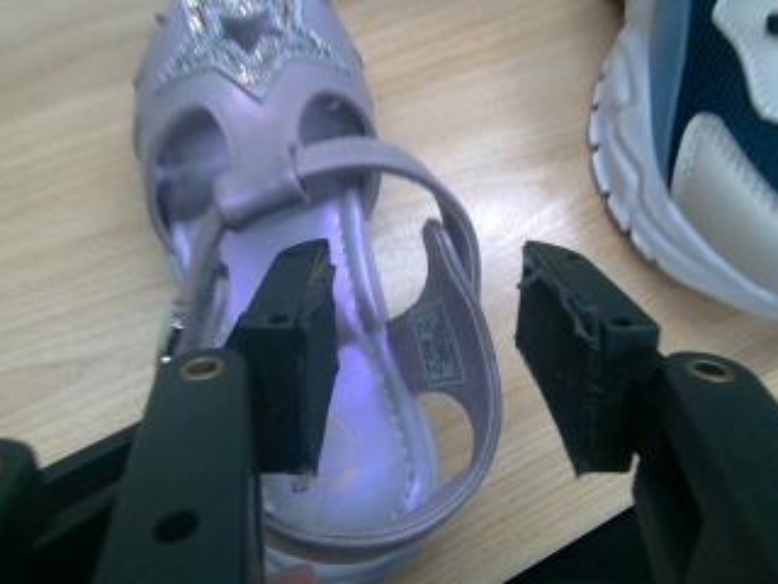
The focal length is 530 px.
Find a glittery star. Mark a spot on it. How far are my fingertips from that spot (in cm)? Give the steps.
Where the fingertips would meet: pixel (416, 268), depth ≈ 10.8 cm
Glittery star: pixel (249, 32), depth ≈ 13.2 cm
Forward = object depth − fingertip depth = 13.2 − 10.8 = 2.4 cm
Right of the fingertips ≈ -4.1 cm
Down from the fingertips ≈ -6.1 cm
Straight-line distance = √(forward² + right² + down²) = √(2.4² + (-4.1)² + (-6.1)²) = 7.7 cm
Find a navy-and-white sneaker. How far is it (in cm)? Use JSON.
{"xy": [750, 120], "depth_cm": 14.4}
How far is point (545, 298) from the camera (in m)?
0.096
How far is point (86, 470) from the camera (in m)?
0.066
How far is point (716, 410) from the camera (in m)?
0.065
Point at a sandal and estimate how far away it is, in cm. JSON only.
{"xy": [224, 93], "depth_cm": 12.1}
